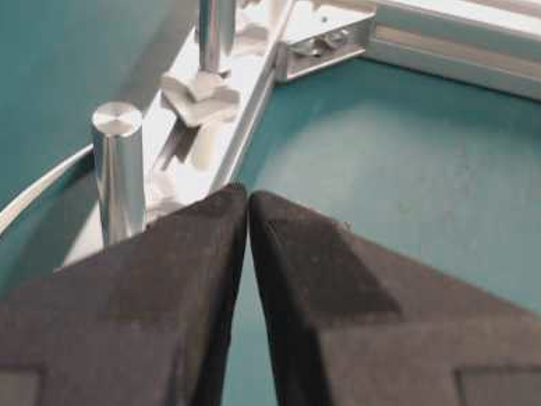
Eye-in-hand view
Operator: For this image, determine the depth of the surface at [84, 197].
Robot: ~29.6 cm
Operator: Measured from the camera, is the surface at [538, 296] farther than the surface at [41, 70]? (Y/N)
Robot: N
Operator: If you measured straight from the surface at [377, 60] to the surface at [41, 70] with a ruler, what would you get?
Robot: ~13.2 cm
Operator: which is nearer, the surface at [63, 102] or the surface at [257, 325]
Robot: the surface at [257, 325]
Operator: From the camera, how far is the surface at [109, 74]?
Robot: ~33.6 cm
